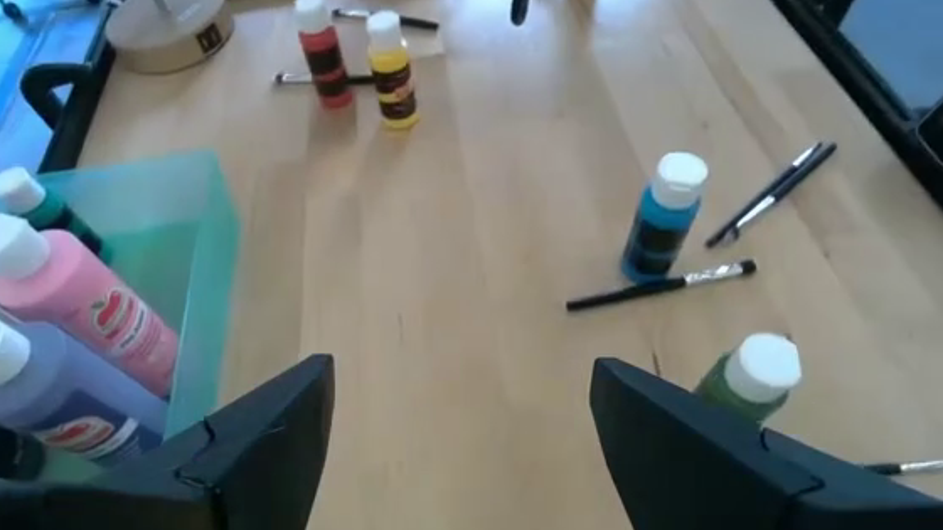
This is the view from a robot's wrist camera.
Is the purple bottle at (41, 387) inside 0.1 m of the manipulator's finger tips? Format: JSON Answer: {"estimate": false}
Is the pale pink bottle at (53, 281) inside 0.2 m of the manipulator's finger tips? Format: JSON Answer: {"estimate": false}
